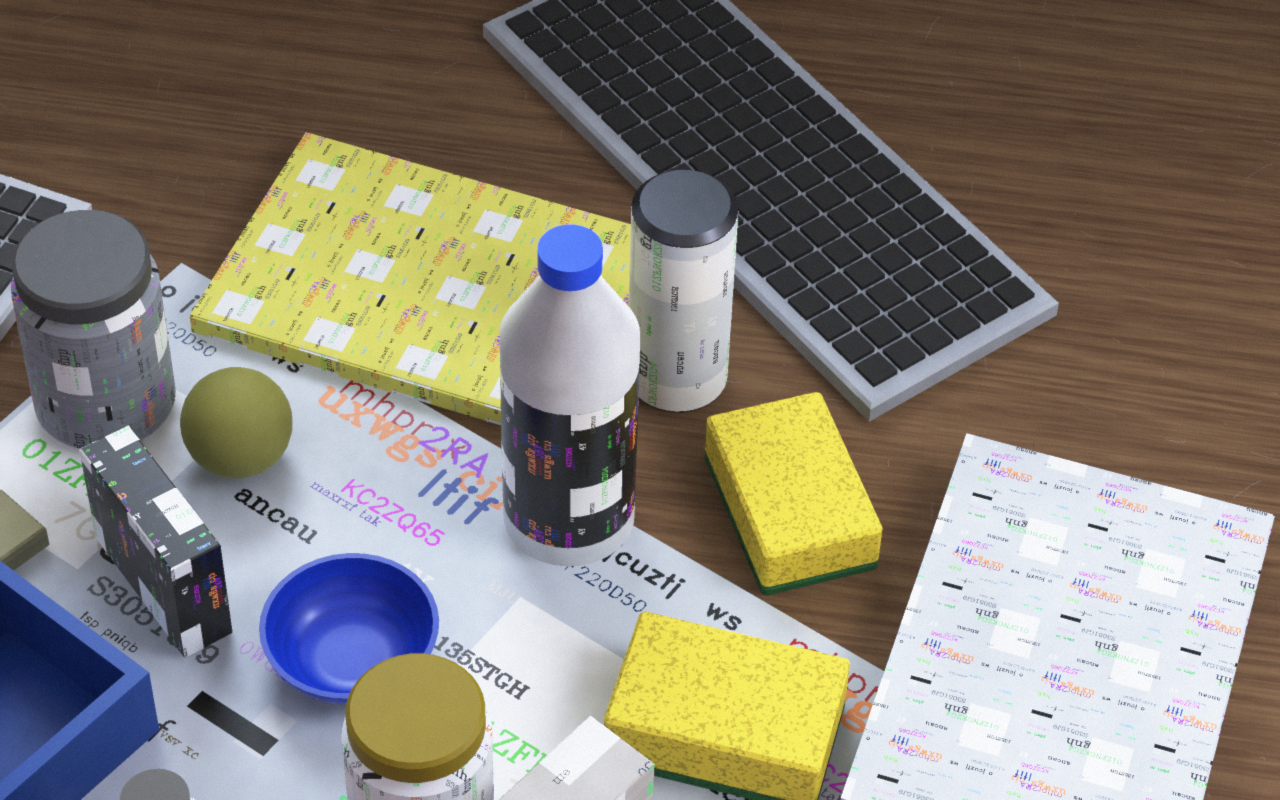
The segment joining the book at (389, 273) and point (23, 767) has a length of 37 cm.
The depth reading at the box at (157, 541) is 144 cm.
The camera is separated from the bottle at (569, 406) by 143 cm.
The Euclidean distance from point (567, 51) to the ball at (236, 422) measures 35 cm.
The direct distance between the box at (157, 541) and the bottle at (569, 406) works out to 21 cm.
